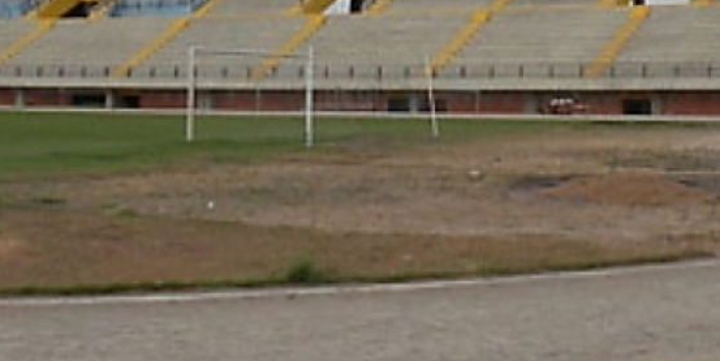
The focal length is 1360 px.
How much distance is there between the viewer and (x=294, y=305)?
11128 mm

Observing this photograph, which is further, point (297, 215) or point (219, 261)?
point (297, 215)

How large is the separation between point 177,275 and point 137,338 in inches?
127

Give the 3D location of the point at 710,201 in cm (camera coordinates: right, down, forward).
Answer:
(509, 30, 2025)

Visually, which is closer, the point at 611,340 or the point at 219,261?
the point at 611,340

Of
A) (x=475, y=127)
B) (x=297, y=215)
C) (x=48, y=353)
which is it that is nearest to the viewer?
(x=48, y=353)

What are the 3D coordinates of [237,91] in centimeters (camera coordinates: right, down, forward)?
(-593, -429, 6565)

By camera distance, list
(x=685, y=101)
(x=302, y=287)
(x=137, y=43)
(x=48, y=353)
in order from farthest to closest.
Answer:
1. (x=137, y=43)
2. (x=685, y=101)
3. (x=302, y=287)
4. (x=48, y=353)

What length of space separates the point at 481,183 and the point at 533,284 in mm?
11621

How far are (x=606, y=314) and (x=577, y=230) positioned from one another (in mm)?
6240

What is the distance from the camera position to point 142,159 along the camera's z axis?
29.7 m

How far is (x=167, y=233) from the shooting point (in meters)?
16.1

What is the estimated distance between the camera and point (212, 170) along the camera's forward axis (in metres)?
26.8

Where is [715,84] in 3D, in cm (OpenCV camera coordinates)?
(1450, -396, 5673)

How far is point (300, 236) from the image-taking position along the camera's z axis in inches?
630

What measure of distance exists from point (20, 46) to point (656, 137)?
43.4m

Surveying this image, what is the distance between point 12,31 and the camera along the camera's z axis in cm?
7648

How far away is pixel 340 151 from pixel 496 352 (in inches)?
960

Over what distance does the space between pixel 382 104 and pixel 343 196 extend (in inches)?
1654

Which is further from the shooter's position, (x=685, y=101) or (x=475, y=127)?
(x=685, y=101)

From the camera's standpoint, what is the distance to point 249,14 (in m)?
72.5

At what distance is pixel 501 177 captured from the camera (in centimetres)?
2510

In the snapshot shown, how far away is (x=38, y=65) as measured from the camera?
70555mm
